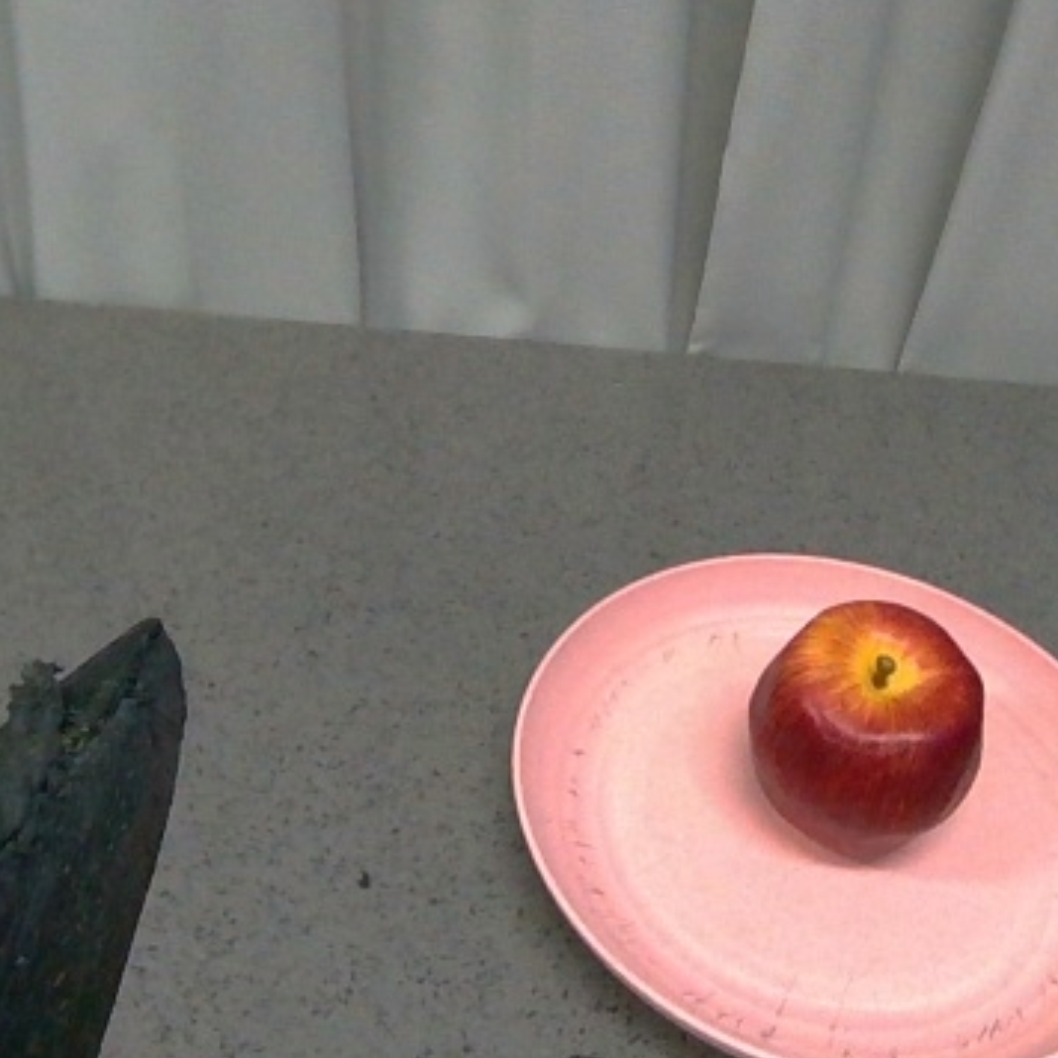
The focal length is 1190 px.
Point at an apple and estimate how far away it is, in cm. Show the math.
Pixel: (869, 705)
Edges: (782, 815), (954, 642)
Apparent size = √((954 - 782)² + (815 - 642)²) = 244 px
Physical size ≈ 8.2 cm
Distance from the camera = focal length × physical size / apparent size = 1190 × 8.2 / 244 = 40.0 cm
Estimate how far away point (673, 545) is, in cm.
56.8
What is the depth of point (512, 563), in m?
0.551
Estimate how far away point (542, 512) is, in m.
0.584
